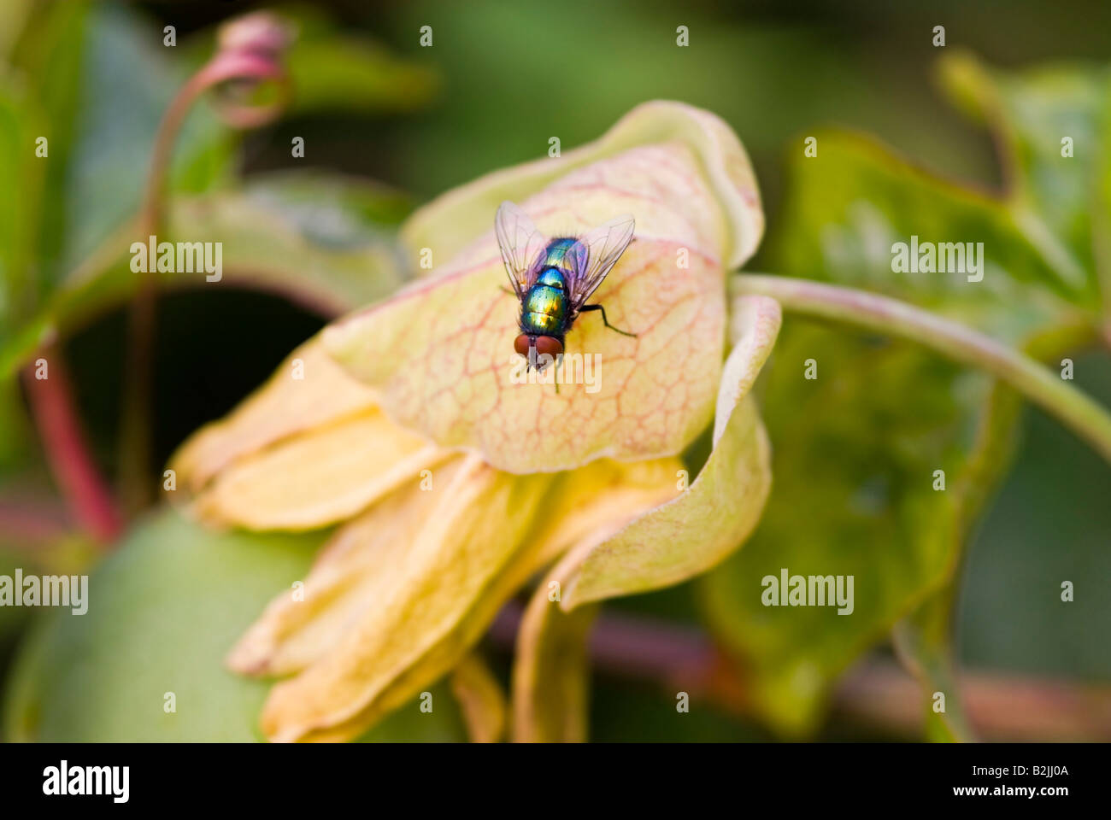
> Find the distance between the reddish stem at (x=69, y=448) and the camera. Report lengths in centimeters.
14.6 centimeters
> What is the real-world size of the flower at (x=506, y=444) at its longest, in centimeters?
4.7 centimeters
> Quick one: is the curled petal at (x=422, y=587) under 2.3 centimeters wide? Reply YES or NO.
YES
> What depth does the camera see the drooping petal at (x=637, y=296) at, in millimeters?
107 millimeters
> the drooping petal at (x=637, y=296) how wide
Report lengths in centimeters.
2.0 centimeters
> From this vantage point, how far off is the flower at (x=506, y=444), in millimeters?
105 millimeters
